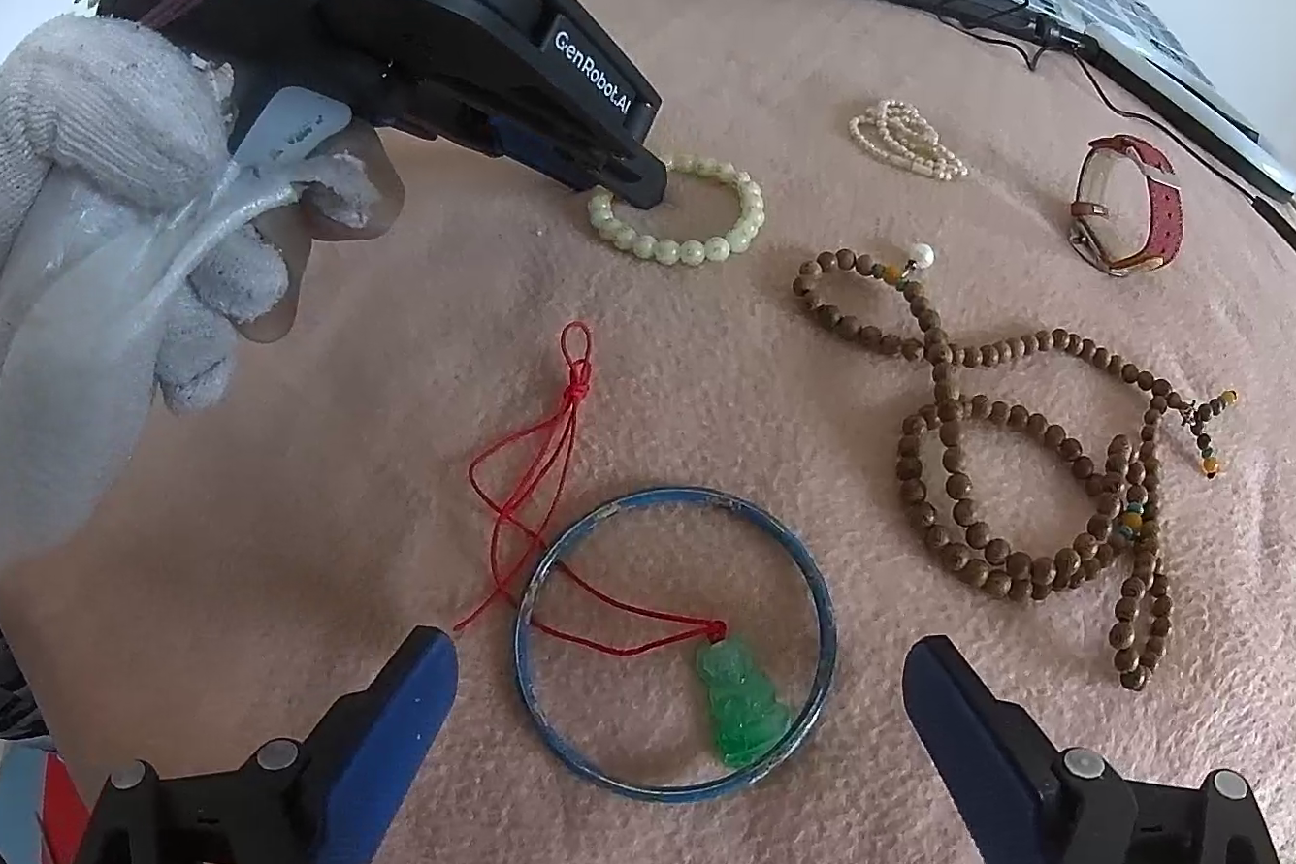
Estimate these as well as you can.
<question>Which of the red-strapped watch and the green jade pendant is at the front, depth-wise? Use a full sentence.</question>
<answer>Of the red-strapped watch and the green jade pendant, the camera is closer to the green jade pendant.</answer>
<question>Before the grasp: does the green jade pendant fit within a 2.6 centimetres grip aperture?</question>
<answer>Yep</answer>
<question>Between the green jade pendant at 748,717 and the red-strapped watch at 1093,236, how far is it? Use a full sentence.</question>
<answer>Measured in 3D, the distance from the red-strapped watch at 1093,236 to the green jade pendant at 748,717 is 23.0 centimetres.</answer>
